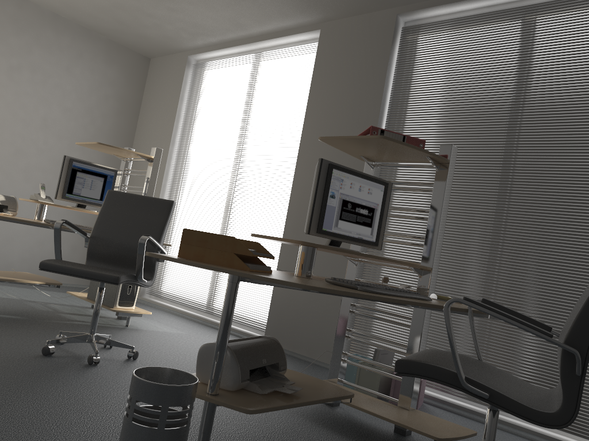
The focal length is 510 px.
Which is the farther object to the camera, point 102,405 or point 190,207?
point 190,207

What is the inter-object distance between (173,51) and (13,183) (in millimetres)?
2360

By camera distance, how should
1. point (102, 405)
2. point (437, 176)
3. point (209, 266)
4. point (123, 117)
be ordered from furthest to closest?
point (123, 117) → point (437, 176) → point (102, 405) → point (209, 266)

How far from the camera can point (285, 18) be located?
4.76 metres

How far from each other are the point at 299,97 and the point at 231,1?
1.05 meters

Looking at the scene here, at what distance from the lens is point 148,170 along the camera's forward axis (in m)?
4.60

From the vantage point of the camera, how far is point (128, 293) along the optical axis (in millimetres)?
4229

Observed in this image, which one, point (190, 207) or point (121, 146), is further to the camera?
point (121, 146)

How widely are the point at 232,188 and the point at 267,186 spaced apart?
48 cm

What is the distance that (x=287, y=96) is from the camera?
16.3 feet

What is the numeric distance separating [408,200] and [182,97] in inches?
131

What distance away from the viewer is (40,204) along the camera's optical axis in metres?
4.08

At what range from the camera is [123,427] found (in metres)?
1.57

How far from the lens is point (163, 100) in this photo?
6210 millimetres

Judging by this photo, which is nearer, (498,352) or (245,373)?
(245,373)

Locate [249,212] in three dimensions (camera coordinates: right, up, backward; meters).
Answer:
(-0.44, 0.08, -5.00)

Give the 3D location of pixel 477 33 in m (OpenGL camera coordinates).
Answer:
(1.35, 1.39, -3.78)

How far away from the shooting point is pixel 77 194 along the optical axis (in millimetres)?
4349

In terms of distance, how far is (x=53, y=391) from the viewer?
2.37 meters

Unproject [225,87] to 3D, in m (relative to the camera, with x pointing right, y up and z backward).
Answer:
(-0.76, 1.45, -5.57)

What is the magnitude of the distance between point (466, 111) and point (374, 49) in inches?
40.7

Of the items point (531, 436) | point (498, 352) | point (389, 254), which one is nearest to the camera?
point (531, 436)

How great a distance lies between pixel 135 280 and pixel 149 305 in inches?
106
